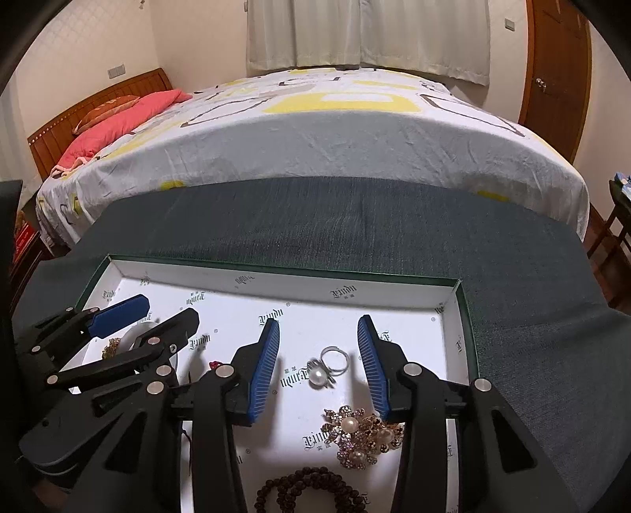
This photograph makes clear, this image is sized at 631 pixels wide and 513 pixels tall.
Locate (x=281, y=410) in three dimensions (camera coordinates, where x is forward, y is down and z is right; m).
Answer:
(0.127, 0.088, -0.023)

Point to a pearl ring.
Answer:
[323, 369]

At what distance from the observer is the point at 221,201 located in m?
0.316

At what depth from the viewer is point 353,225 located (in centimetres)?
25.5

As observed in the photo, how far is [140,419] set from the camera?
0.157 feet

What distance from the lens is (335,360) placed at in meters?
0.146

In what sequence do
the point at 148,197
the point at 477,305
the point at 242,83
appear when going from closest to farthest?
the point at 477,305 < the point at 148,197 < the point at 242,83

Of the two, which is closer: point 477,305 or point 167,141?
point 477,305

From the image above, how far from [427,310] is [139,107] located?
1.560 metres

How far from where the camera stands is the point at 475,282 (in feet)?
0.601

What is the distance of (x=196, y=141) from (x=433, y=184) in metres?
0.399

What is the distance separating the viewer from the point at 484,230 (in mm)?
238

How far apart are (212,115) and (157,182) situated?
205mm

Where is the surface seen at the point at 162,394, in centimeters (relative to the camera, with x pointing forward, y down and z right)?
(5.9, 4.3, -5.2)

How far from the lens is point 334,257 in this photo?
8.90 inches

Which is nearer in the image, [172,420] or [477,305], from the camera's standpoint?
[172,420]

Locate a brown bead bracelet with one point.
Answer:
[312, 489]

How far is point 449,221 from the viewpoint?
0.818ft

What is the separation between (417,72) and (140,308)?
69.23 inches
